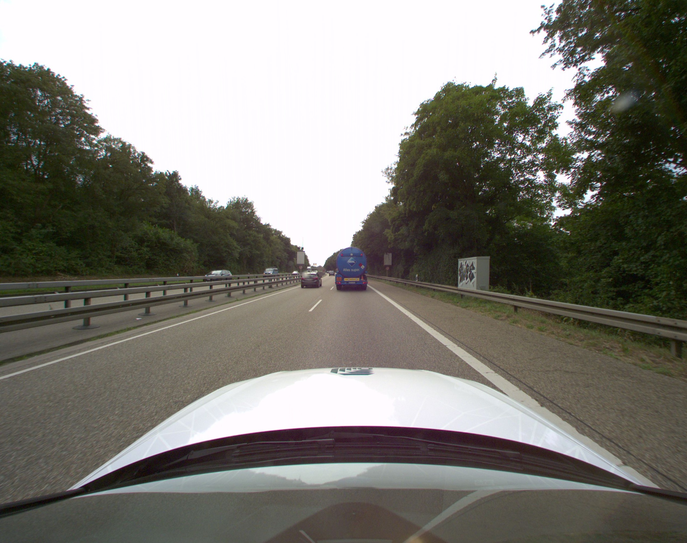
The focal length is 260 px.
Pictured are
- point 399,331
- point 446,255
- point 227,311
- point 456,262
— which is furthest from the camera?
point 446,255

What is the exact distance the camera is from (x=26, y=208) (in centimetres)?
2072

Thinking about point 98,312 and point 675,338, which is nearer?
point 675,338

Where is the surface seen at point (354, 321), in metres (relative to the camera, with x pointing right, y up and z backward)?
(0.20, -1.55, -7.86)

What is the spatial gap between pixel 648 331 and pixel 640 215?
16.0 ft

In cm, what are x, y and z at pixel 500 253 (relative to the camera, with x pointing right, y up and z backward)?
(1106, 116, -1868)

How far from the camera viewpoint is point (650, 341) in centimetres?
657

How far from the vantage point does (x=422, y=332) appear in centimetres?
631

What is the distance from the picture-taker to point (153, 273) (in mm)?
32515

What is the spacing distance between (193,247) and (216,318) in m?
36.8

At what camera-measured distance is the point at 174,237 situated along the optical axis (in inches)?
1341

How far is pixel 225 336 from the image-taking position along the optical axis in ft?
19.9

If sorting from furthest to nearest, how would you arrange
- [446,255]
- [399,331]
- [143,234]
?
1. [143,234]
2. [446,255]
3. [399,331]

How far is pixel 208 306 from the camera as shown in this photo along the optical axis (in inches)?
436

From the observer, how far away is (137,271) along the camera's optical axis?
1194 inches

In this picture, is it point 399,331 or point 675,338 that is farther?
point 399,331

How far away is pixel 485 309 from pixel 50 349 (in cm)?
1175

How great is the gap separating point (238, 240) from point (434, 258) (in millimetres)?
48881

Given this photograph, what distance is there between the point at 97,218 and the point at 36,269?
23.8ft

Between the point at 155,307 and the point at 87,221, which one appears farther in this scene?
the point at 87,221

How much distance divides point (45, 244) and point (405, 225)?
2958 centimetres

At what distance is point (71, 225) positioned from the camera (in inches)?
897

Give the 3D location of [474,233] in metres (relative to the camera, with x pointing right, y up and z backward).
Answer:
(8.02, 2.30, -16.31)
